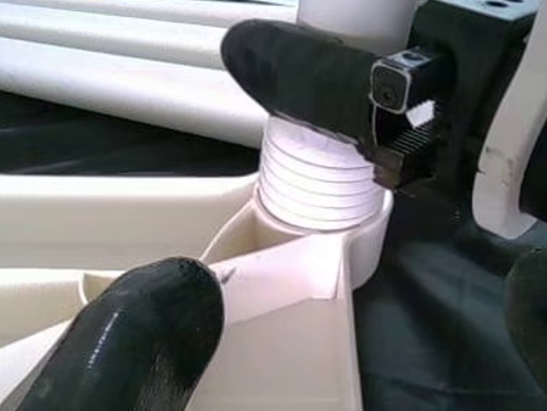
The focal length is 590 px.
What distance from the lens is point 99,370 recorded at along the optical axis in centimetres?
6.5

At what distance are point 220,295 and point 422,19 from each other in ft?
0.304

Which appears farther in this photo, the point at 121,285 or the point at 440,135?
the point at 440,135

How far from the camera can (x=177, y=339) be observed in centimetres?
8.1

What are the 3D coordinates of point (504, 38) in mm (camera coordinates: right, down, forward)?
(53, -38, 133)

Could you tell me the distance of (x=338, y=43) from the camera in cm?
16.0

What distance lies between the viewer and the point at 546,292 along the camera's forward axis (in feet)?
0.271

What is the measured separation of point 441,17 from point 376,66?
22 millimetres

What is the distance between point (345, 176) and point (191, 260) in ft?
0.379

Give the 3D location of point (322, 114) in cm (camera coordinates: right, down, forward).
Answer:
(1.4, -2.5, 16.7)

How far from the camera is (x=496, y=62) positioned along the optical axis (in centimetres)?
13.5

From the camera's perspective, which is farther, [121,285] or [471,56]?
[471,56]

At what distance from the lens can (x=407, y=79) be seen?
0.134m

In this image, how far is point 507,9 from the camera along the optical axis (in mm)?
140

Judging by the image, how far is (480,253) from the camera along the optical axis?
277mm

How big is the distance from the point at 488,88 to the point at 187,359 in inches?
3.84

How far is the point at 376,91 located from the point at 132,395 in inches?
3.97

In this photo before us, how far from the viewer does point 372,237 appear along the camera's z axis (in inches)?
9.30

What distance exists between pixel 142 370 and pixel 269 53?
12.6cm

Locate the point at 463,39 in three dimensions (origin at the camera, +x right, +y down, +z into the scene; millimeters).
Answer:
(46, -40, 141)
